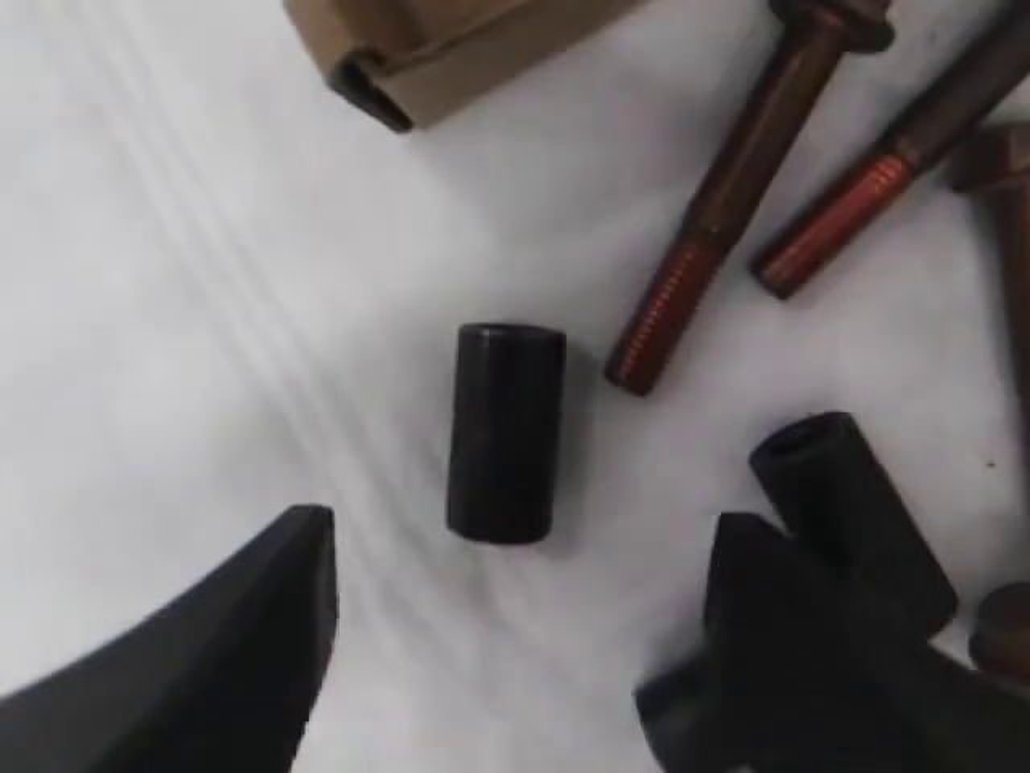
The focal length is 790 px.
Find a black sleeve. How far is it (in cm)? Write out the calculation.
Pixel: (506, 432)
Edge pixels: (497, 545), (513, 325)
Size in pixels = sqrt((513 - 497)**2 + (545 - 325)**2) = 221 px
Real size ~ 3.6 cm
Depth = focal length * real size / size in pixels = 790 * 3.6 / 221 = 12.9 cm
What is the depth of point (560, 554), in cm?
14.4
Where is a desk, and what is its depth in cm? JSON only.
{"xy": [193, 290], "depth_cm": 14.5}
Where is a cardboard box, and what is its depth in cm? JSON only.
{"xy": [427, 65], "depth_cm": 10.5}
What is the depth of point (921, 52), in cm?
13.1
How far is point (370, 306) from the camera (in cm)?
14.2
